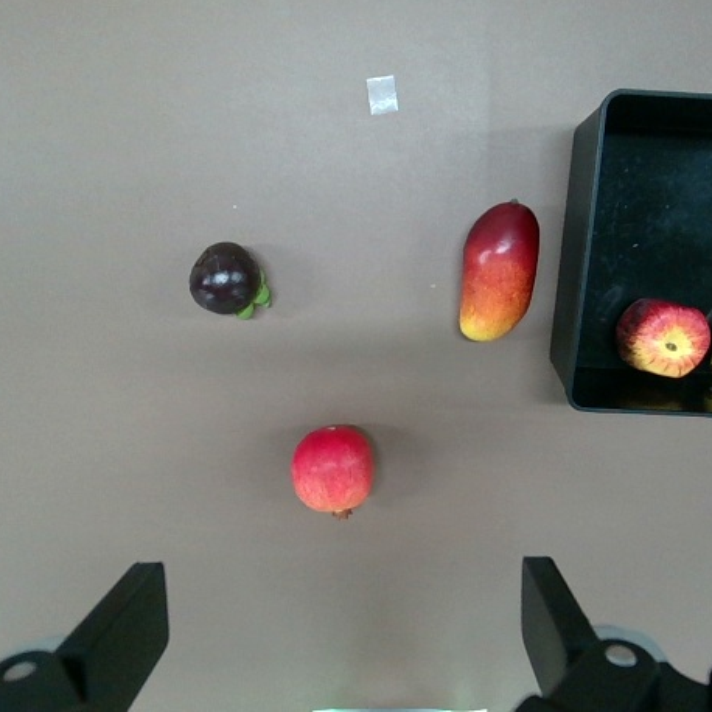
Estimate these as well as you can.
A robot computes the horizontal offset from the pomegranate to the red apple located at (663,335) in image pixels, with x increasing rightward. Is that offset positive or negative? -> Positive.
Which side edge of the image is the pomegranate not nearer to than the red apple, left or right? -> Right.
